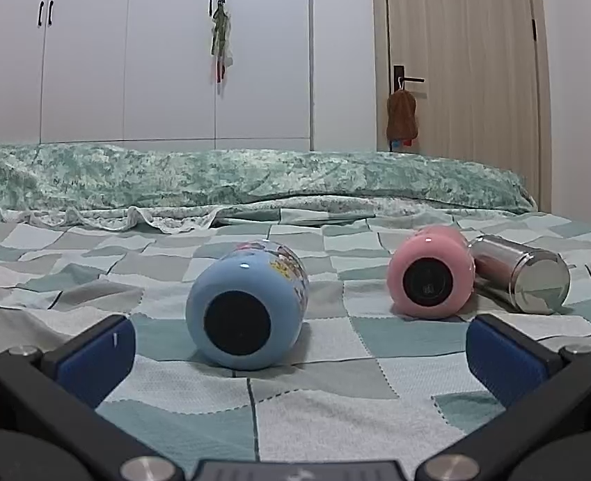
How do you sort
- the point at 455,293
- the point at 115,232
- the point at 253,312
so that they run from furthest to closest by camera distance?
1. the point at 115,232
2. the point at 455,293
3. the point at 253,312

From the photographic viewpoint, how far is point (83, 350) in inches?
4.48

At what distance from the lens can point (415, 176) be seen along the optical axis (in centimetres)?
119.4

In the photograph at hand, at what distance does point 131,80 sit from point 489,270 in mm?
2129

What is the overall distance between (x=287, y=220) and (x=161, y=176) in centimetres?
36.3

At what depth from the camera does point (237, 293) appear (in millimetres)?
345

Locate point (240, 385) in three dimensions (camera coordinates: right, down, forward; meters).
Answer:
(-0.034, 0.091, 0.317)

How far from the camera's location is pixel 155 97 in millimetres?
2269

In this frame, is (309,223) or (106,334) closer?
(106,334)

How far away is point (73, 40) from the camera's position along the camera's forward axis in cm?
220.6

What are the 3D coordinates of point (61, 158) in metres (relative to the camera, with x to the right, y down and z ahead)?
(-0.621, -0.206, 1.270)

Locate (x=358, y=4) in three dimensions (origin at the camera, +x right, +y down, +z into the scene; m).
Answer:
(0.297, -1.107, 2.268)

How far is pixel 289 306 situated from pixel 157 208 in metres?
0.831

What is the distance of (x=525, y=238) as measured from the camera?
810mm

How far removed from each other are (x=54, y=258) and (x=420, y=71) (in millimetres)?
2052

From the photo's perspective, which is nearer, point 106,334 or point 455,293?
point 106,334

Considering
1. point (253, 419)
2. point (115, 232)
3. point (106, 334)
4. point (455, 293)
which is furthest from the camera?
point (115, 232)

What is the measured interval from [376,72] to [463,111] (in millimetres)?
471

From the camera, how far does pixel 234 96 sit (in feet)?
7.514

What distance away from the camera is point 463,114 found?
7.787ft

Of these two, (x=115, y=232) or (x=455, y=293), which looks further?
(x=115, y=232)

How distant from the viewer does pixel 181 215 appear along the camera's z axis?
1088mm

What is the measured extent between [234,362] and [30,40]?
8.097 feet
